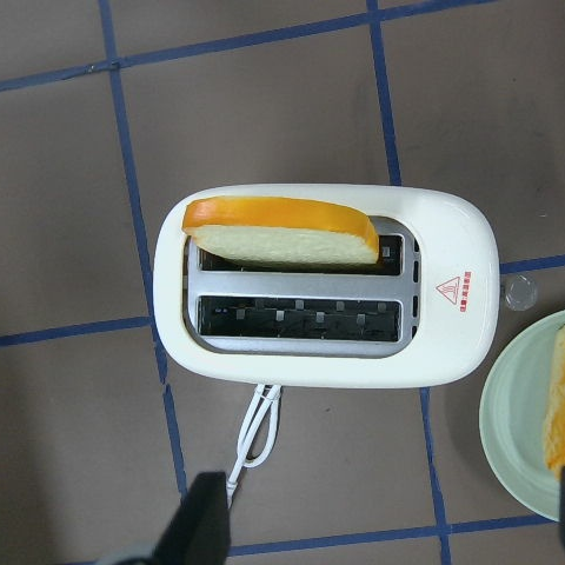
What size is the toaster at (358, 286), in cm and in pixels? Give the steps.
Actual size ≈ 21.8 cm
Opposite edges: (154, 286), (499, 286)
Size in pixels = 499 - 154 = 345 px
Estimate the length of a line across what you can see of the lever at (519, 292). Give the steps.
Actual size ≈ 2.3 cm
Opposite edges: (519, 274), (519, 310)
Size in pixels = 310 - 274 = 36 px
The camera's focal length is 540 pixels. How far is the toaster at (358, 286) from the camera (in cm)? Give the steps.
Distance from the camera = focal length · actual size / size in pixels = 540 · 21.8 / 345 = 34.1 cm
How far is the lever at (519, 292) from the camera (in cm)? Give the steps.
Distance from the camera = focal length · actual size / size in pixels = 540 · 2.3 / 36 = 34.5 cm
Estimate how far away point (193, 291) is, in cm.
35.0
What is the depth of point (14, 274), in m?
0.53
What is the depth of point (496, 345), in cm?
50.2
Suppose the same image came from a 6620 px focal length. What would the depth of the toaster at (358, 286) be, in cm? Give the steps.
Distance from the camera = focal length · actual size / size in pixels = 6620 · 21.8 / 345 = 418.3 cm
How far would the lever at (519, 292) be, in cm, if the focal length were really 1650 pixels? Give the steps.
Distance from the camera = focal length · actual size / size in pixels = 1650 · 2.3 / 36 = 105.4 cm
